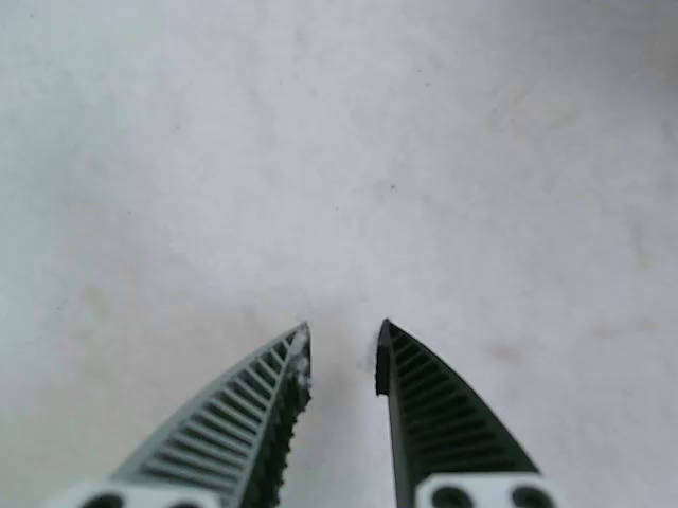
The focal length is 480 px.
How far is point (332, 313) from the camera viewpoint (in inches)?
6.23

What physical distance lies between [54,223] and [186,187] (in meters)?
0.052

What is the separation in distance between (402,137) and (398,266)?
44 mm

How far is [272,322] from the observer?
161 mm

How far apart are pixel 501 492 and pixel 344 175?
113mm

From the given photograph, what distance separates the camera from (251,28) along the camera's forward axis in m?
0.176

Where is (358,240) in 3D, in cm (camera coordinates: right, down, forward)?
(0.6, -0.5, 16.0)

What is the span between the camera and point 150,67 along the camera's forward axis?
0.180m

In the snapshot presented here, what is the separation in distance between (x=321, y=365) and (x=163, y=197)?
82 mm

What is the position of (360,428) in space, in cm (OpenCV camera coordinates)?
(0.6, 5.5, 15.2)

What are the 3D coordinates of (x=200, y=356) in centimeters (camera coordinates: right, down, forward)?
(-4.7, 3.4, 16.2)

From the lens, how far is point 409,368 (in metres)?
0.110

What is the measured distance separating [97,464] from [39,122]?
12.8 cm

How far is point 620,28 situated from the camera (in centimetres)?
15.6

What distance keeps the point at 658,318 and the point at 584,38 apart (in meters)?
0.092

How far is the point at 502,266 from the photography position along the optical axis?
153 millimetres

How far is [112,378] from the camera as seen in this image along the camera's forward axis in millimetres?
166

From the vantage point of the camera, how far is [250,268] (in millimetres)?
164

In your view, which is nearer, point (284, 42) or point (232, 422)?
point (232, 422)

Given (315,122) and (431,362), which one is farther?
(315,122)
